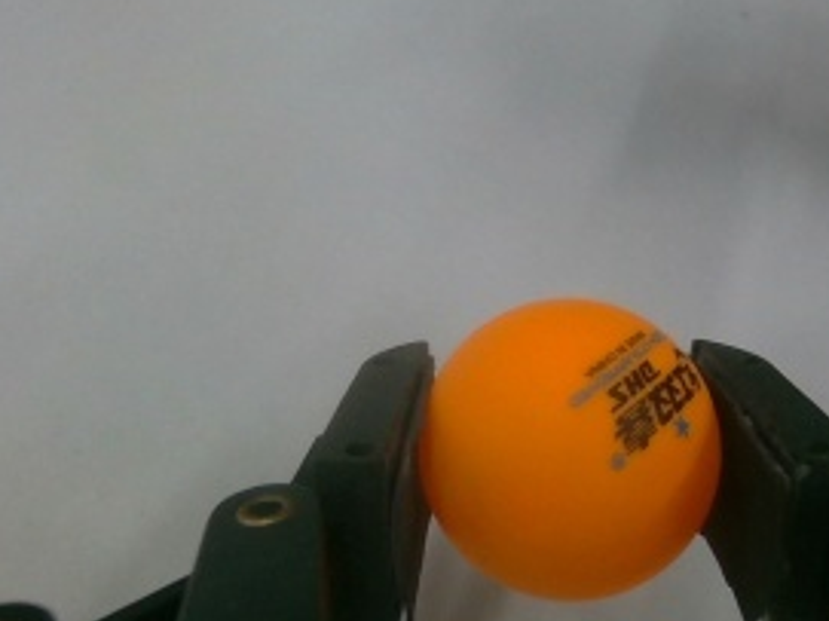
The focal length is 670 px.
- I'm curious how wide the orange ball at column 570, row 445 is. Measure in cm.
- 3.4cm wide.
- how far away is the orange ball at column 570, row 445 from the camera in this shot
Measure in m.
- About 0.064m from the camera.
